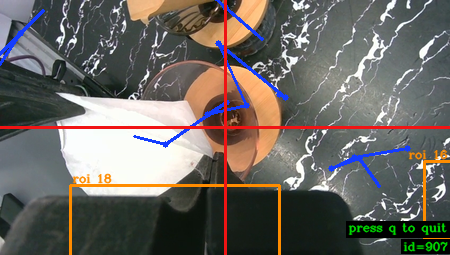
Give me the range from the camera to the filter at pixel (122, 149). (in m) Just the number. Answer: 0.154
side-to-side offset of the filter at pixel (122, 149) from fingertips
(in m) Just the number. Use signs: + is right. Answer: -0.061
